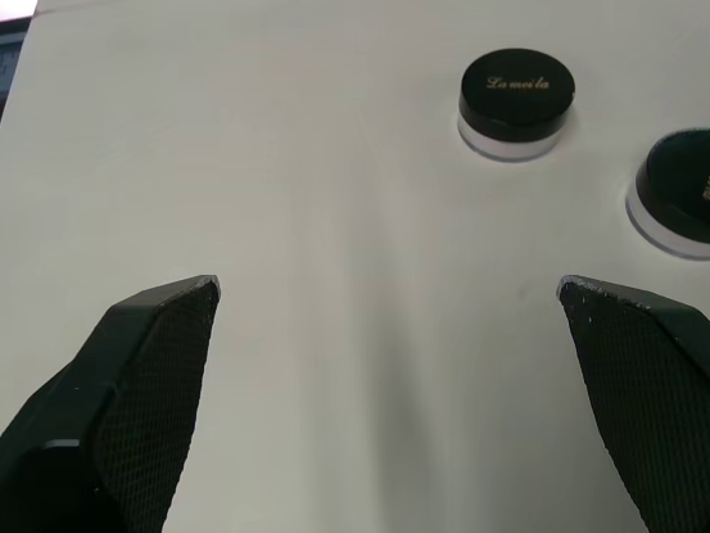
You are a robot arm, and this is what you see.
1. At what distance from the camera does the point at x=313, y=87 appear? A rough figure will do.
In this image, the depth of the point at x=313, y=87 is roughly 28 cm.
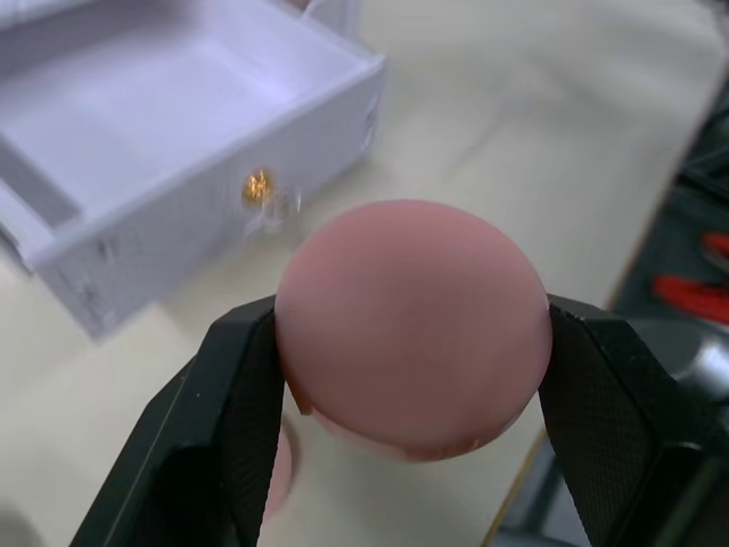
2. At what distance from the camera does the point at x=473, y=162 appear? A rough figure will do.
In this image, the depth of the point at x=473, y=162 is roughly 32 cm.
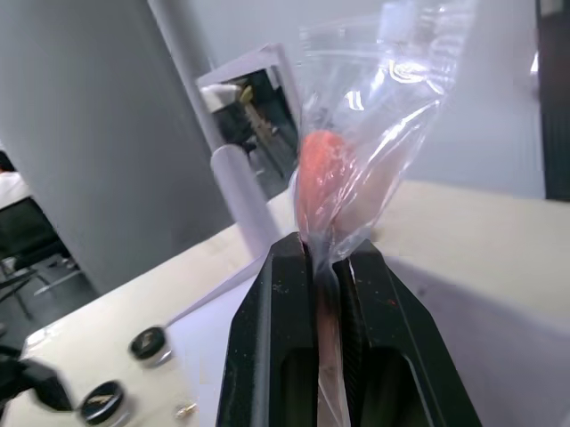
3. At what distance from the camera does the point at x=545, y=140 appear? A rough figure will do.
In this image, the depth of the point at x=545, y=140 is roughly 52 cm.
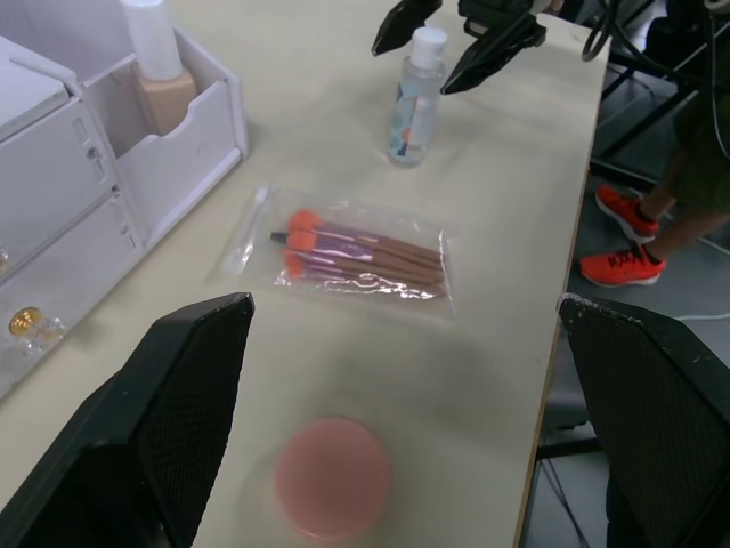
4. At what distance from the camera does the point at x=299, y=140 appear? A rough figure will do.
In this image, the depth of the point at x=299, y=140 is roughly 38 cm.
